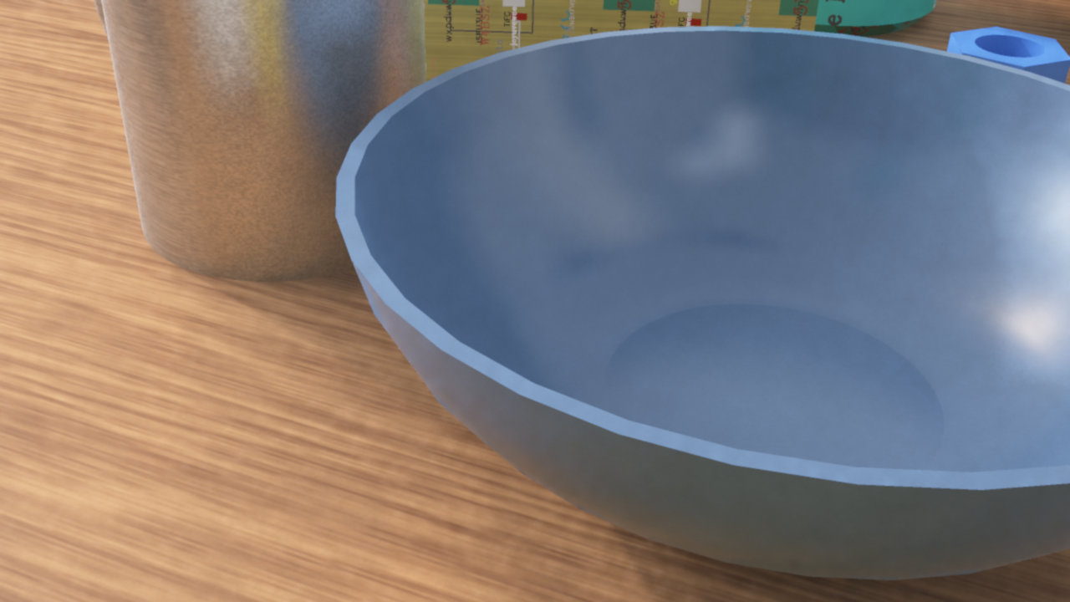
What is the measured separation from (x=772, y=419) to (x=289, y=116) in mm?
115

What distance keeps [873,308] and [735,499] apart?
121 mm

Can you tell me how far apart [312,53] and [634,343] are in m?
0.09

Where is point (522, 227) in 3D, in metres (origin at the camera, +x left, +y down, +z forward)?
(0.003, -0.015, 0.242)

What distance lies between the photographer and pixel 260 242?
252 mm

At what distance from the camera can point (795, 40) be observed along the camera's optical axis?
26.0 centimetres

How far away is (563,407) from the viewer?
5.48 inches

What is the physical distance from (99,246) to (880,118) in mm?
183

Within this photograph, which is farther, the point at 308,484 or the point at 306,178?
the point at 306,178

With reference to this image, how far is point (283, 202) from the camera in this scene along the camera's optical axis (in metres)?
0.25

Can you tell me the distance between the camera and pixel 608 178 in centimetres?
25.7

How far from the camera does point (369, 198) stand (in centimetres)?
19.7

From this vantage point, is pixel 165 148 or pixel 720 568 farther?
pixel 165 148

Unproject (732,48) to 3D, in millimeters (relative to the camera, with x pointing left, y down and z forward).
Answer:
(-45, -58, 261)

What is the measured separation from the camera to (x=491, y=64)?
0.24m

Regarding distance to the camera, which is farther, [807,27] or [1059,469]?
[807,27]

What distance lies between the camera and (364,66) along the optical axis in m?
0.24
